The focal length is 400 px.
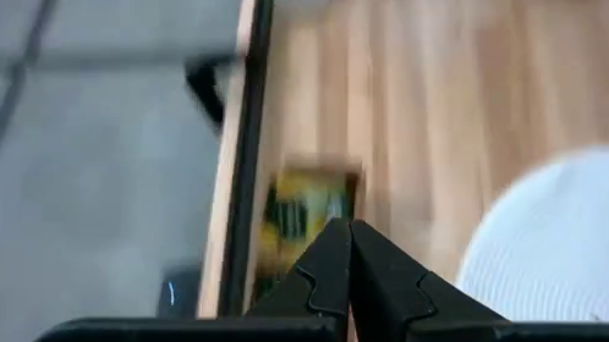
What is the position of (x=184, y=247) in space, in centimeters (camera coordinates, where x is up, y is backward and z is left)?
(-24.1, -125.7, 37.9)

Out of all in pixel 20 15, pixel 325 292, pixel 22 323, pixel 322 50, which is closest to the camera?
pixel 325 292

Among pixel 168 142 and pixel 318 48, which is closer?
pixel 318 48

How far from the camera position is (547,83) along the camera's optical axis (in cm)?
40.5

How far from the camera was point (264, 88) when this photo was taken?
448 millimetres

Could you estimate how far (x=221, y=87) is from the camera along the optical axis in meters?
0.494

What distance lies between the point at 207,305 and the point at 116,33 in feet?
5.313

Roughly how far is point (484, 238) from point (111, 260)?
1.219m

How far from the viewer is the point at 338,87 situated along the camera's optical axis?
0.438m

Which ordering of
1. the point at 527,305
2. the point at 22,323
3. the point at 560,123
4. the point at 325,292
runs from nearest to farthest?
the point at 325,292, the point at 527,305, the point at 560,123, the point at 22,323

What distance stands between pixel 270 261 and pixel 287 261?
0.014 metres

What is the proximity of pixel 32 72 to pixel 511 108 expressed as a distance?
183.9 centimetres

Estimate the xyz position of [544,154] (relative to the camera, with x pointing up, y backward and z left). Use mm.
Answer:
(16, -380, -237)

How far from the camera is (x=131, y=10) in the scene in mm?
1693

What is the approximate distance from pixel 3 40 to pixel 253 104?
185.9 centimetres

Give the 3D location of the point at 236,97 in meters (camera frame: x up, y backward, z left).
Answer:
(0.081, -0.437, 0.074)

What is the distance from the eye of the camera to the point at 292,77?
17.69 inches

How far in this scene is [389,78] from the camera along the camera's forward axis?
433 mm

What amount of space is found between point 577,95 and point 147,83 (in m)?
1.462

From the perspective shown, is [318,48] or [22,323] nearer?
[318,48]

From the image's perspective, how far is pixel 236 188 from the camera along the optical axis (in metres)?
0.397

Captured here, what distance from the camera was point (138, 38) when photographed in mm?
1628

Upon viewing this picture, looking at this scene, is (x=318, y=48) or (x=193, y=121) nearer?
(x=318, y=48)
